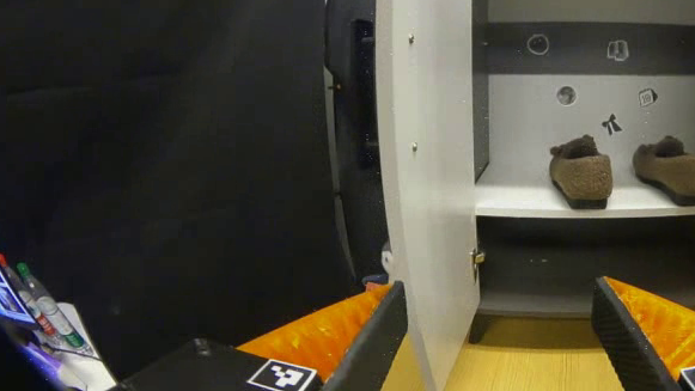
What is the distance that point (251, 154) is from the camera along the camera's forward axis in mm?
1081

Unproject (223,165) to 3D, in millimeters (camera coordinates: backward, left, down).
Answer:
(-1011, 345, -72)

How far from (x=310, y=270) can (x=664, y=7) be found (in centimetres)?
131.9

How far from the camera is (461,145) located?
439 mm

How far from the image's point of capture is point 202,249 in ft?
3.228

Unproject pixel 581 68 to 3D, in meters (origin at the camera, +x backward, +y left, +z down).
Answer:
(-0.577, -0.430, -0.266)

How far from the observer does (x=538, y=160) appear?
0.693m

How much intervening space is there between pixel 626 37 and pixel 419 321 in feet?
2.171

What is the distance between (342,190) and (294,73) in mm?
496

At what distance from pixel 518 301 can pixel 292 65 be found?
3.165 ft

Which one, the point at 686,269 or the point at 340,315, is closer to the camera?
the point at 340,315

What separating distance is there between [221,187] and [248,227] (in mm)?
158

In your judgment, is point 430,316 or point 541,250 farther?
point 541,250

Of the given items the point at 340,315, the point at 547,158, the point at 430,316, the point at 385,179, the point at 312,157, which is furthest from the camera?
the point at 312,157

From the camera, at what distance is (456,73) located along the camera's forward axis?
0.396m

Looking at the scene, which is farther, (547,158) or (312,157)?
(312,157)

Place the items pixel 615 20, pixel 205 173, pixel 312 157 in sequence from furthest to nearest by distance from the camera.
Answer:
pixel 312 157, pixel 205 173, pixel 615 20

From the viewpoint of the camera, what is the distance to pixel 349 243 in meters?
1.490

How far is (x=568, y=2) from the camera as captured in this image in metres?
0.535

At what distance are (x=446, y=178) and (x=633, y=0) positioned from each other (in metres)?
0.562

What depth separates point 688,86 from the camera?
481 millimetres

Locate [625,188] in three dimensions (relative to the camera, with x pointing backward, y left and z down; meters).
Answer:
(-0.491, -0.432, 0.004)

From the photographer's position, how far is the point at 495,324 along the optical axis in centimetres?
69.2
